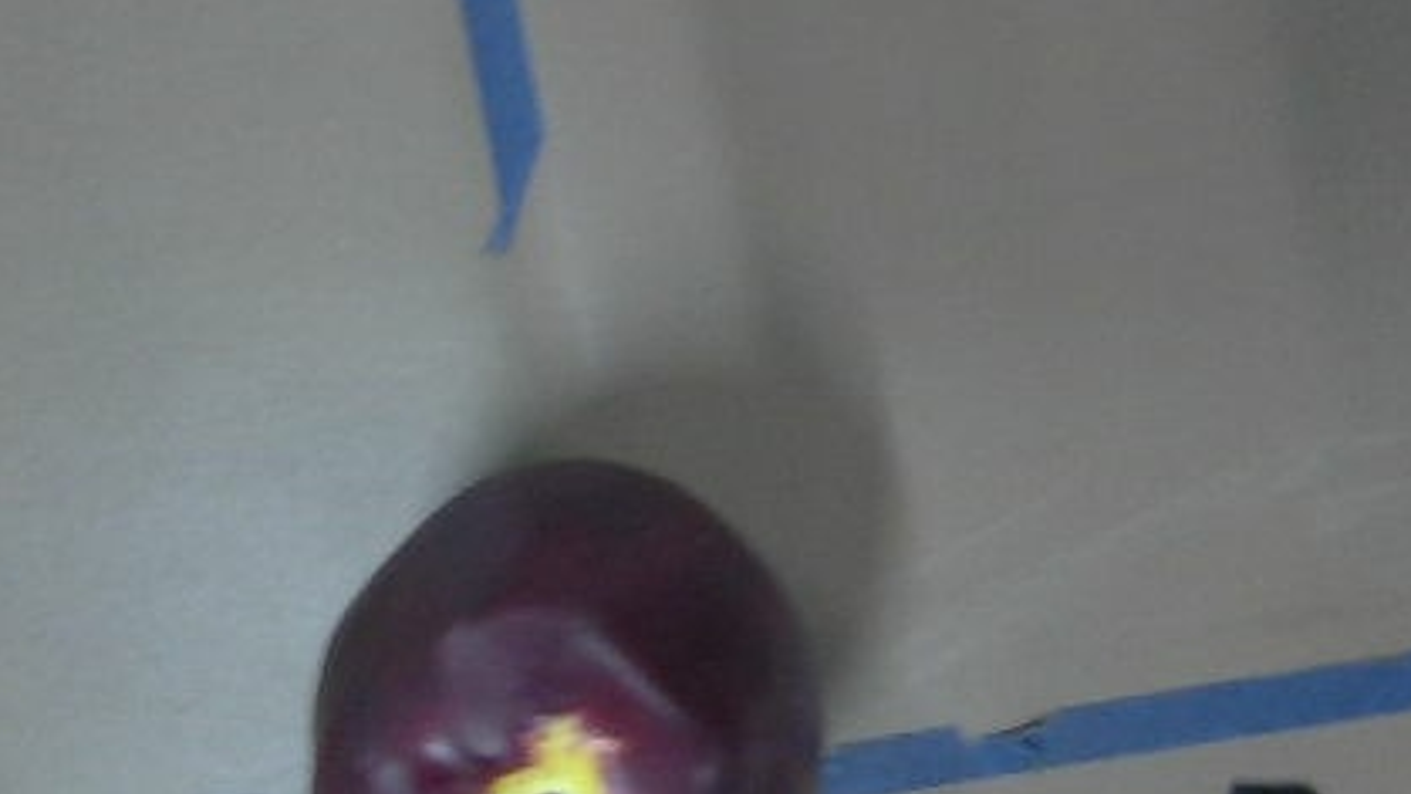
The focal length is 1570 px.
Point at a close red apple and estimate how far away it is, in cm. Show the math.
Location: (565, 707)
Edge pixels: (318, 743), (818, 743)
Size in pixels = 818 - 318 = 500 px
Actual size ≈ 7.0 cm
Depth = focal length · actual size / size in pixels = 1570 · 7.0 / 500 = 22.0 cm
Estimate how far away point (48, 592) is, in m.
0.264
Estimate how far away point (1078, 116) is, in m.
0.245
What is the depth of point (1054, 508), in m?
0.248
